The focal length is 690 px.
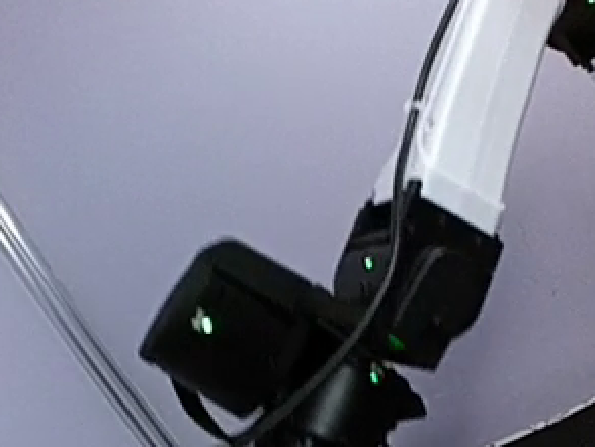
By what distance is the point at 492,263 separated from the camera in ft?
1.07

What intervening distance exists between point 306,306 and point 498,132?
0.14m

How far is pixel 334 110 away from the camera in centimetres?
76.7

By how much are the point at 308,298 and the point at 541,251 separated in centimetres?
50.4

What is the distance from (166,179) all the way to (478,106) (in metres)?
0.56

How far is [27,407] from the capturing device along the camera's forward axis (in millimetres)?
812

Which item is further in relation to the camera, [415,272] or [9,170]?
[9,170]

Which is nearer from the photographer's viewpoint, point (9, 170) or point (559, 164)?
point (559, 164)

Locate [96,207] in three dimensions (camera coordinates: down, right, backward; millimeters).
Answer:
(-24, -265, -885)

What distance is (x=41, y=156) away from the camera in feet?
2.93

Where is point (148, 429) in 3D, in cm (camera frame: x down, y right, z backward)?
(29.5, -21.3, -94.3)

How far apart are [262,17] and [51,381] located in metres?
0.55

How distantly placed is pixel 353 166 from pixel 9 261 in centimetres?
51.0

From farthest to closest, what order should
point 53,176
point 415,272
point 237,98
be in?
point 53,176 → point 237,98 → point 415,272

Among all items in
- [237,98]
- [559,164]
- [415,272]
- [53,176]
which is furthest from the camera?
[53,176]

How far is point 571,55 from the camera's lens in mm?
444

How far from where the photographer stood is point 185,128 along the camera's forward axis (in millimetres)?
822

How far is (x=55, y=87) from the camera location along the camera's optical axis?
85.8 centimetres

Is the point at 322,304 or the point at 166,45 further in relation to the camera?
the point at 166,45

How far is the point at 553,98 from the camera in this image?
0.70m

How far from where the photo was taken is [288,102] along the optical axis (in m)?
0.78

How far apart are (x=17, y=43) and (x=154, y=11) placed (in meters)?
0.21

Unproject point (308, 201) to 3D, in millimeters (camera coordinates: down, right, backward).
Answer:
(-26, 13, -803)
